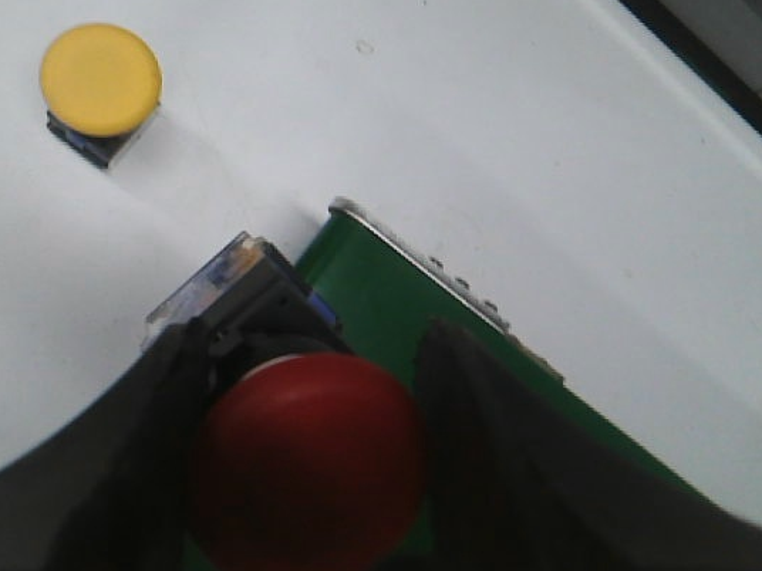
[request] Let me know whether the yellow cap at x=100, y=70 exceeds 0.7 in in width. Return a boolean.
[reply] True
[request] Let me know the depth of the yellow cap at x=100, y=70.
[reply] 23.2 cm.
